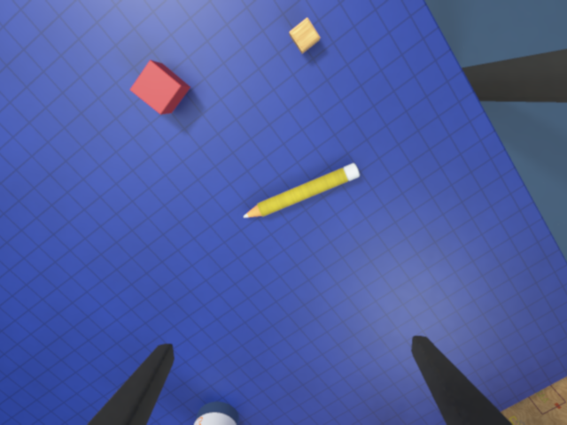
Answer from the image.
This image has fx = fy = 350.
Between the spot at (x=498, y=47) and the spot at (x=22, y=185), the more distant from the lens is the spot at (x=498, y=47).
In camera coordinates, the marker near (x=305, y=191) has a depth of 12.4 inches.
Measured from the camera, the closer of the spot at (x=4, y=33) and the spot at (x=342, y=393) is the spot at (x=4, y=33).
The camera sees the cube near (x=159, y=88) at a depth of 10.9 inches.
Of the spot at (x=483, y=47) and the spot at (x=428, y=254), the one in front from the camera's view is the spot at (x=428, y=254).
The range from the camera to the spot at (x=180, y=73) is 11.8 inches.
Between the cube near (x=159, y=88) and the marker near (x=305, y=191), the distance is 5.6 inches.
